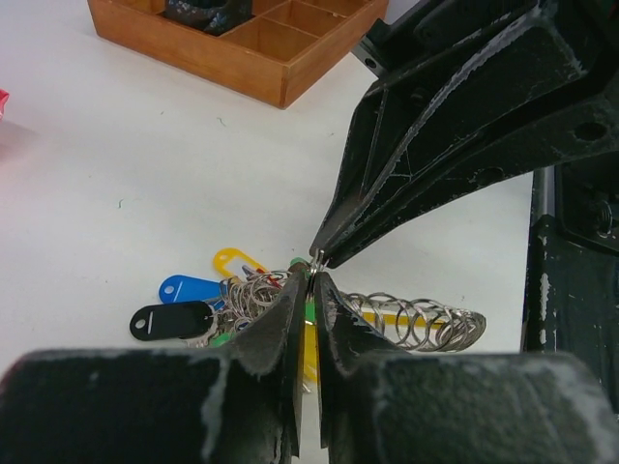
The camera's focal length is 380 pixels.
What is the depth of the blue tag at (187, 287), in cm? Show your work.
Real span ≈ 3.7 cm
Opposite edges: (159, 289), (218, 286)
Span in pixels = √((218 - 159)² + (289 - 286)²) = 59 px
Distance from the camera = focal length · real span / span in pixels = 380 · 3.7 / 59 = 23.8 cm
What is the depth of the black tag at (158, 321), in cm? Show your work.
Real span ≈ 4.8 cm
Opposite edges: (129, 324), (212, 318)
Span in pixels = √((212 - 129)² + (324 - 318)²) = 83 px
Distance from the camera = focal length · real span / span in pixels = 380 · 4.8 / 83 = 22.0 cm
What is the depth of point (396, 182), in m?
0.139
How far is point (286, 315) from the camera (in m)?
0.098
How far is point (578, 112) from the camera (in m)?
0.103
